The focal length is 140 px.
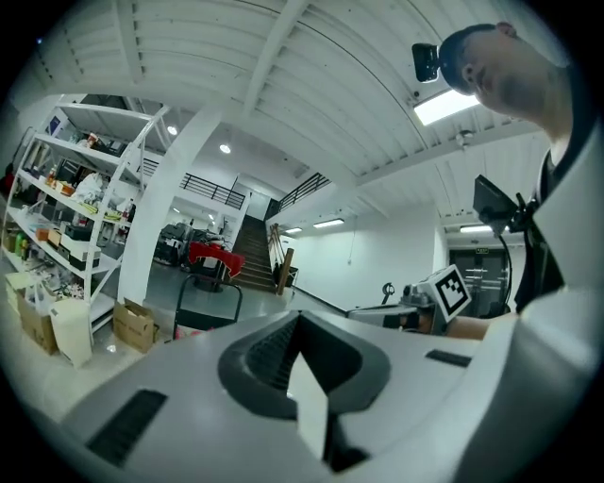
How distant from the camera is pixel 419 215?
227.3 cm

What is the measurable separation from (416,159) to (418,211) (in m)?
1.359

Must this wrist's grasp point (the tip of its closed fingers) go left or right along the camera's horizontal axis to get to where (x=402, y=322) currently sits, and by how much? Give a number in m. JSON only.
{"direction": "right", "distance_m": 0.141}

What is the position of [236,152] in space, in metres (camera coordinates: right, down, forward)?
(-2.955, -4.266, 5.858)

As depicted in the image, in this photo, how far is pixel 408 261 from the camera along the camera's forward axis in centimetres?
226.0

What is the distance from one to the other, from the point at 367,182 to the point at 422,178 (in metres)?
0.918

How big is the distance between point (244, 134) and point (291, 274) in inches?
226.92

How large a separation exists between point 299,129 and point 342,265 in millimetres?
3220

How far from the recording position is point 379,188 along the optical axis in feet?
7.628

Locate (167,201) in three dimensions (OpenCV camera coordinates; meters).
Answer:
(-1.328, -0.406, 1.118)

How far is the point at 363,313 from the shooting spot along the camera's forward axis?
0.185 m

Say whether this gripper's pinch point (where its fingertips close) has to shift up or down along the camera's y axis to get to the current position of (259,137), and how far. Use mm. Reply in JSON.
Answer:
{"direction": "up", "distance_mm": 1488}

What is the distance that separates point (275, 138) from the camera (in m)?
1.669

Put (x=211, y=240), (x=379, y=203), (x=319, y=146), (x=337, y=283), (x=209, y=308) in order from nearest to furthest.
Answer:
(x=209, y=308) < (x=319, y=146) < (x=211, y=240) < (x=379, y=203) < (x=337, y=283)

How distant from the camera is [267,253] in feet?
16.430

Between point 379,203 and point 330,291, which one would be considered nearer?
point 379,203

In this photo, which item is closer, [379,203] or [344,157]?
[344,157]

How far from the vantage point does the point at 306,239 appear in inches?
222.40

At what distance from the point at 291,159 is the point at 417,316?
7.015 meters

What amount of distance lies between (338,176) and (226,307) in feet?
8.651

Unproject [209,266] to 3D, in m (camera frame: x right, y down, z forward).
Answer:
(-2.031, 0.583, 2.953)

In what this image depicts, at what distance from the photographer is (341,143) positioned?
5.719 feet

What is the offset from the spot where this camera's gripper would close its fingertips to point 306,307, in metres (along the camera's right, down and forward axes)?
(0.173, 1.444, 2.948)

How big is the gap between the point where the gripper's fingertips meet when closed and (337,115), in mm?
2037

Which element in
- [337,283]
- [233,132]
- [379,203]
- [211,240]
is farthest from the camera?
[233,132]

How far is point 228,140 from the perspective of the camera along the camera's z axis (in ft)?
17.085

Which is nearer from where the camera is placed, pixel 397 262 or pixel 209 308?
pixel 209 308
